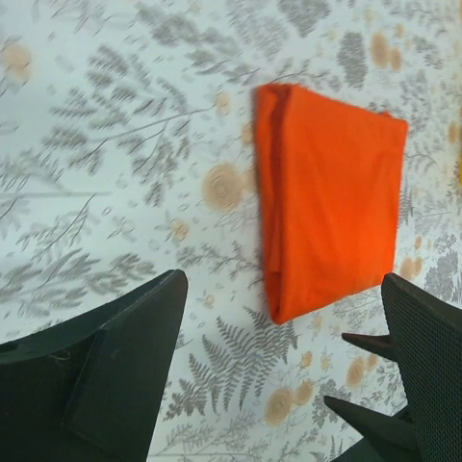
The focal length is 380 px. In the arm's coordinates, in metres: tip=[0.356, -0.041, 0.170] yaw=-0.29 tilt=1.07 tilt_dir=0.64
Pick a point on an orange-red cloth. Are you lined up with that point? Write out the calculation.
Orange-red cloth: pixel (328, 154)
Where the gripper would land if it went straight down: (114, 244)
Gap right in the picture ≈ 0.199 m
Gap up in the picture ≈ 0.073 m
Picture right, in the arm's axes = (cos(yaw), sin(yaw)) = (cos(-0.29), sin(-0.29)) = (0.958, -0.286)
Picture up, in the arm's axes = (-sin(yaw), cos(yaw)) = (0.286, 0.958)
Move = gap right × picture right + gap up × picture up = 0.199 × (0.958, -0.286) + 0.073 × (0.286, 0.958) = (0.212, 0.013) m
Target = tip + move = (0.356, -0.041) + (0.212, 0.013) = (0.568, -0.028) m
Length of the move = √(0.212² + 0.013²) = 0.212 m
Lined up (within 0.02 m)? 0.212 ≥ 0.02, so no
